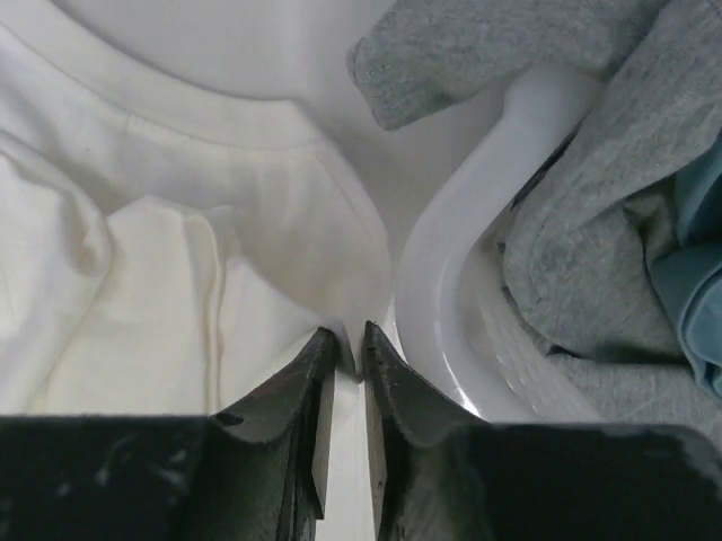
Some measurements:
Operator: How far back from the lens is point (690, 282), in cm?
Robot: 14.3 centimeters
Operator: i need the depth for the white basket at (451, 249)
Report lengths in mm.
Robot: 97 millimeters
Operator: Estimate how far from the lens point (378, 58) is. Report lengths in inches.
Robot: 4.3 inches
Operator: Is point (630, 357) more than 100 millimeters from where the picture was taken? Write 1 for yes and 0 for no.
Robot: 1
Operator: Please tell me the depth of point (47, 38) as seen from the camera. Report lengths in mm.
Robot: 179 millimeters
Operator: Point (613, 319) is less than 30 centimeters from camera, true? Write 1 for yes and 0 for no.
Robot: 1
